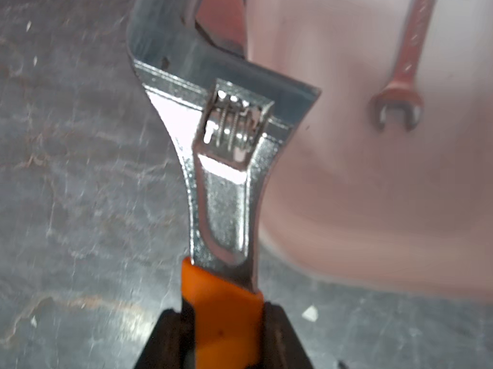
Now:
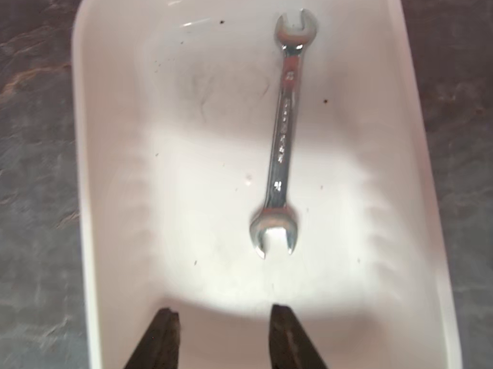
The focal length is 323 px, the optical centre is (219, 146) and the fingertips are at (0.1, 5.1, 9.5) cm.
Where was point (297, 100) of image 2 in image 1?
out of view
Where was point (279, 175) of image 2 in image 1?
[409, 58]
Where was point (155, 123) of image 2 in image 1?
out of view
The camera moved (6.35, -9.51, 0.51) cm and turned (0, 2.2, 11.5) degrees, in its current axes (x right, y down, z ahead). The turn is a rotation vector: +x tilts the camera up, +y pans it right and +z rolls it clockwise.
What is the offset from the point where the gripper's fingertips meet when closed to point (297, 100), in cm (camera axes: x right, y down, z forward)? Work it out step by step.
Same point in image 1: out of view, so can't triangulate
Depth by eye ≈ 21.2 cm
Right of the camera ≈ 5.1 cm
Down from the camera ≈ -2.8 cm
Offset = (right, down, depth) - fingertips = (5.1, -2.8, 21.2) - (0.1, 5.1, 9.5) = (5.0, -7.9, 11.7) cm
If I closed now, would that point be between the fingertips? no
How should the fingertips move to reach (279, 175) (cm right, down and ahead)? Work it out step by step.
Same point in image 1: (409, 58)
Lens distortion: small
Without the rotation = (409, 58) rotated by (0, -2.2, -11.5) degrees = (372, 26)
Shift in y = 26 - 175 = -149 px
Pixels from centre = 26 - 146 = -120 px
Depth = (focal length × move down - pixels from centre × move ahead) / shift = (323 × (-9.51) - (-120) × 0.51) / (-149) = (-3071.73 - (-61.2)) / (-149) = -3010.53 / (-149) = 20.2 cm
Right of the camera = (x - centre x) × depth / focal length = (279 - 219) × 20.2 / 323 = 3.8 cm
Down from the camera = (y - centre y) × depth / focal length = (175 - 146) × 20.2 / 323 = 1.8 cm
Offset = (right, down, depth) - fingertips = (3.8, 1.8, 20.2) - (0.1, 5.1, 9.5) = (3.7, -3.3, 10.7) cm
If I closed now, would that point be between the fingertips? no
